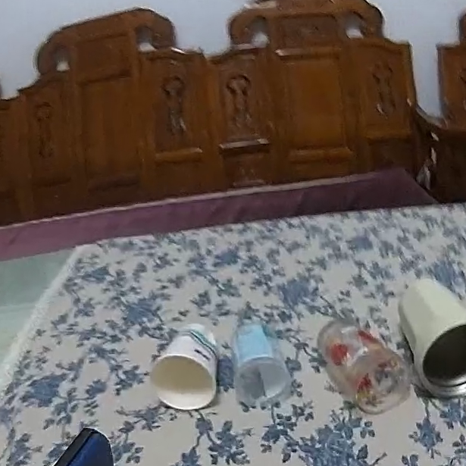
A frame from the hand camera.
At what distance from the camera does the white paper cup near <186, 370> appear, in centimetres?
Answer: Depth: 46.4 centimetres.
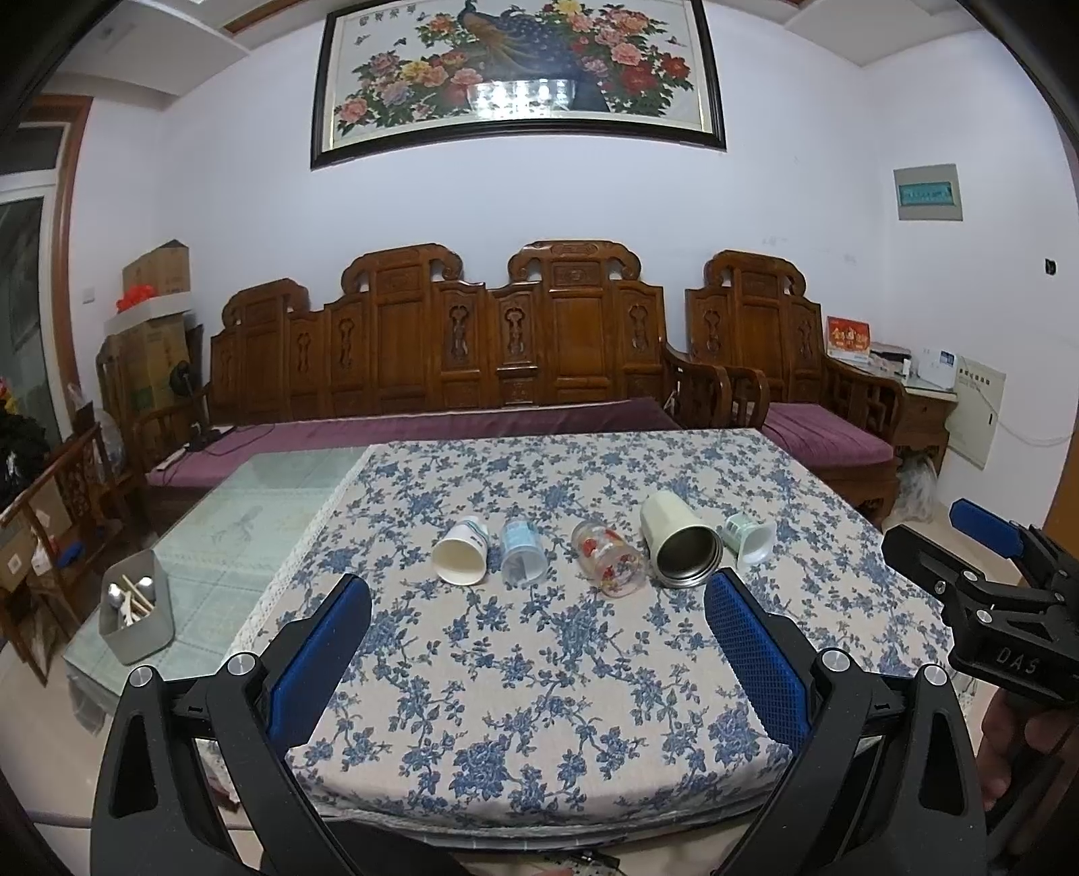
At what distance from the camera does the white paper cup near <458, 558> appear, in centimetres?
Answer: Depth: 50.5 centimetres.
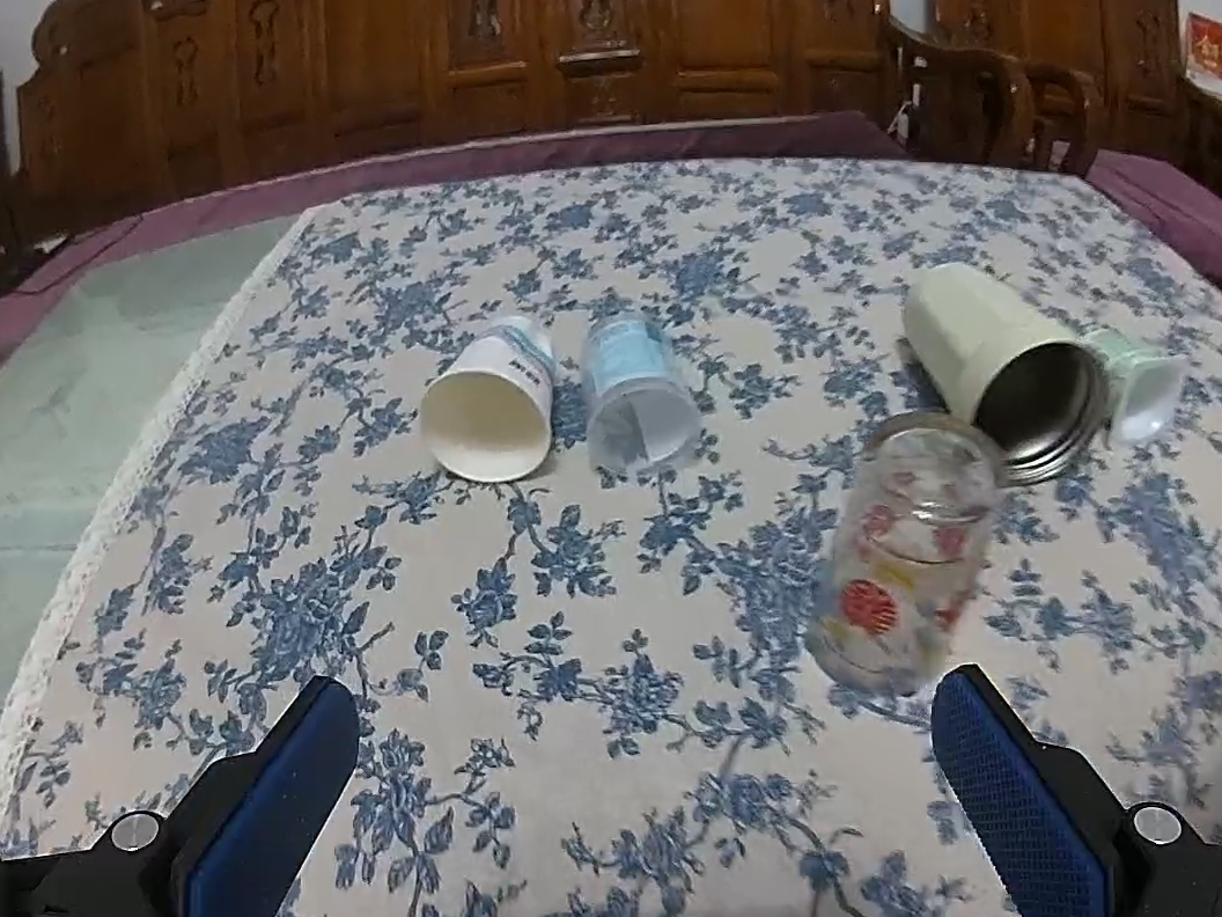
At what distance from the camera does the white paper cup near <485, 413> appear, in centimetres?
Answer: Depth: 36.2 centimetres.
